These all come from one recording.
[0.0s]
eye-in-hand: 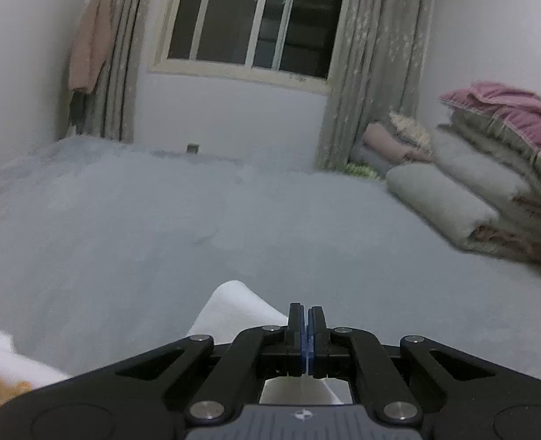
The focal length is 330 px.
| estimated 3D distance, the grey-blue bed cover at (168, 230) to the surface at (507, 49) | 1.99 m |
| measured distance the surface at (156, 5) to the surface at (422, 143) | 2.13 m |
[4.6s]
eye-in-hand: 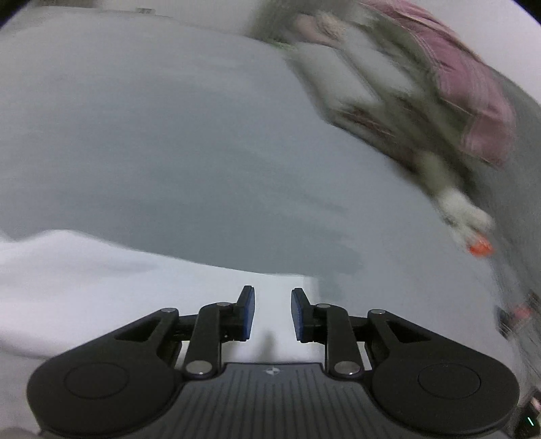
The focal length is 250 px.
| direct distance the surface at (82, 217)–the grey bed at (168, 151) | 0.14 m |
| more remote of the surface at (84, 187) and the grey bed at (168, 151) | the grey bed at (168, 151) |
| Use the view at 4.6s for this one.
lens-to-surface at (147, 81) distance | 0.37 m |
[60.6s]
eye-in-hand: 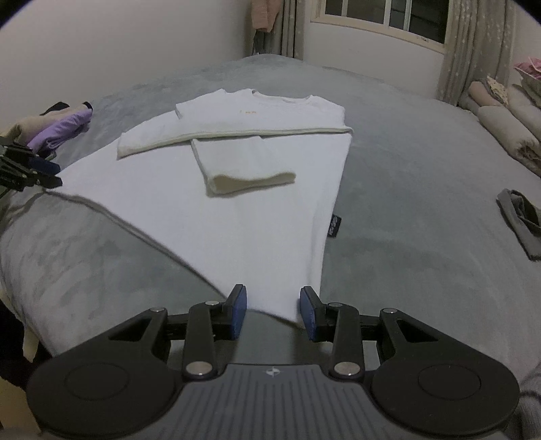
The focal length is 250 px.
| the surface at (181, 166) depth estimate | 0.27 m |
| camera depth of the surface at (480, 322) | 0.14 m |
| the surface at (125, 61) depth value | 1.11 m |
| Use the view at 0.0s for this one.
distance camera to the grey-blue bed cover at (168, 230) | 0.60 m |
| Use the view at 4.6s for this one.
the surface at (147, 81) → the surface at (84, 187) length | 0.29 m |
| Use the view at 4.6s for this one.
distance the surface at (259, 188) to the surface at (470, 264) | 0.71 m |
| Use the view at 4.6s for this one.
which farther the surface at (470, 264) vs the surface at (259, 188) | the surface at (470, 264) |
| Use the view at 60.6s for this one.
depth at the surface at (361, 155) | 0.32 m |
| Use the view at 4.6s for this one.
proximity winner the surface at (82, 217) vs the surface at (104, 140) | the surface at (82, 217) |
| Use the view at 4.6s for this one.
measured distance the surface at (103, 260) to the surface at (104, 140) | 0.18 m |
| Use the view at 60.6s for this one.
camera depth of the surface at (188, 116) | 0.40 m |
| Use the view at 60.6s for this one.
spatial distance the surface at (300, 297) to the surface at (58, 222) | 0.24 m |
